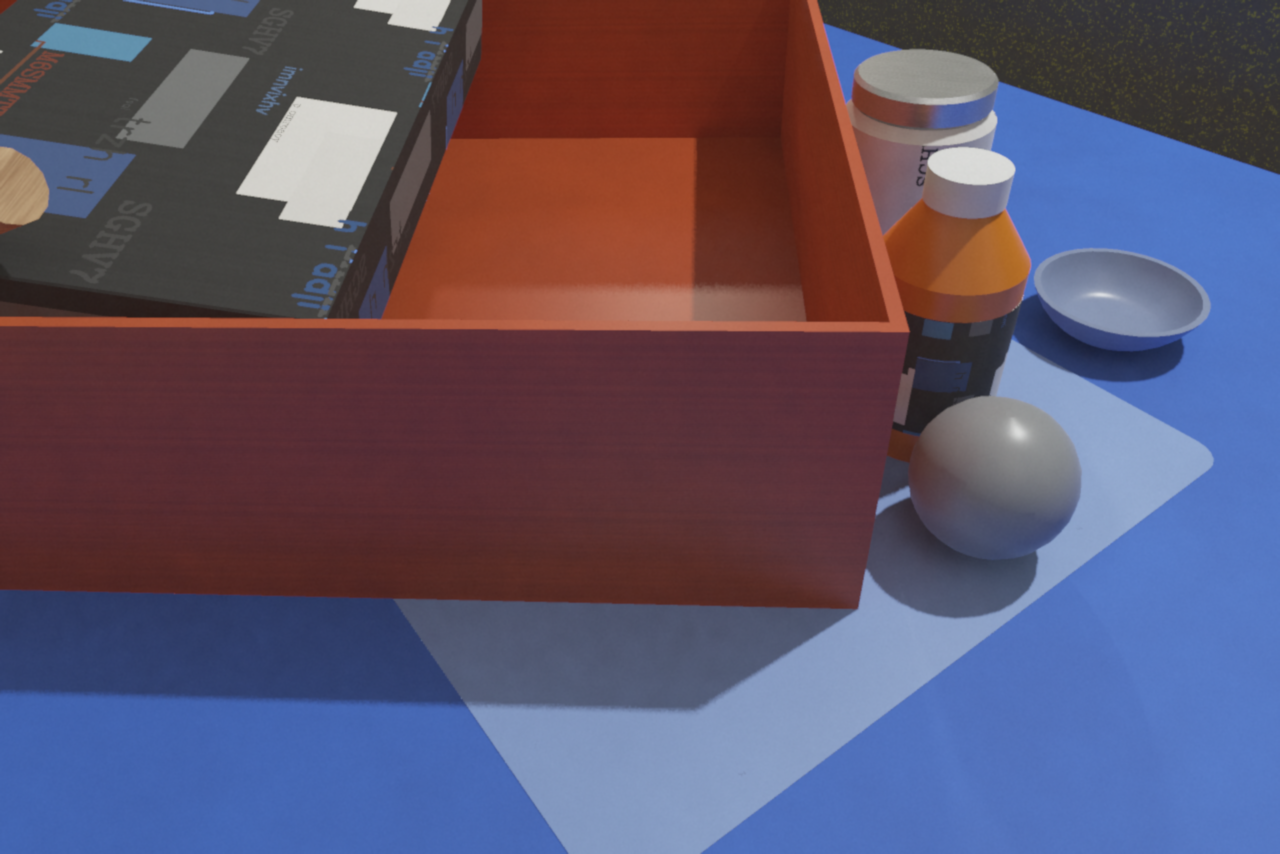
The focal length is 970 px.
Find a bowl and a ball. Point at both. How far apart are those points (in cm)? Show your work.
Bowl: pixel (1119, 298), depth ~ 48.4 cm
Ball: pixel (995, 477), depth ~ 32.4 cm
Gap in the image plane ~ 14.6 cm
Depth gap = 48.4 - 32.4 = 16.0 cm
Distance = sqrt(gap in the image plane**2 + depth gap**2) = sqrt(14.6**2 + 16.0**2) = 21.7 cm
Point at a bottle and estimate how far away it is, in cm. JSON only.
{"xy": [955, 288], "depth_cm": 34.8}
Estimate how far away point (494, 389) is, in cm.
28.9
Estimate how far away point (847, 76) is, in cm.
73.2
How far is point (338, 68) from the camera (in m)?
0.451
